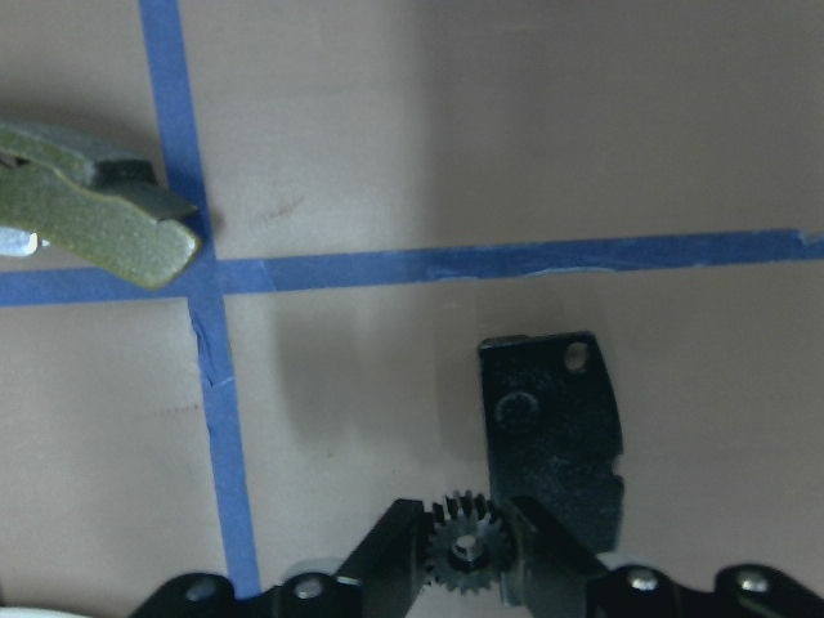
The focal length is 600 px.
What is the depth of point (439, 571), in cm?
11.3
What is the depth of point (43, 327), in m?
0.173
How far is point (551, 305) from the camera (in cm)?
18.0
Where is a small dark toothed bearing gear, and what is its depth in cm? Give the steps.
Position in the image: (461, 514)
Opposite edges: (431, 537), (512, 549)
Span in the image = √((512 - 431)² + (549 - 537)²) = 82 px
Actual span ≈ 1.9 cm
Depth = focal length · actual span / span in the image = 600 · 1.9 / 82 = 13.9 cm
